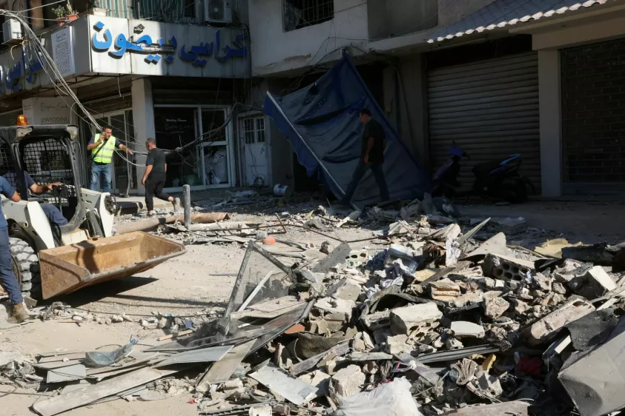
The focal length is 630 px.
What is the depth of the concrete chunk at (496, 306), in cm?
491.8
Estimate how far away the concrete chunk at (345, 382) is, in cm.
428.5
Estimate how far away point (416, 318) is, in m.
4.867
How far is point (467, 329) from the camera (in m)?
4.633
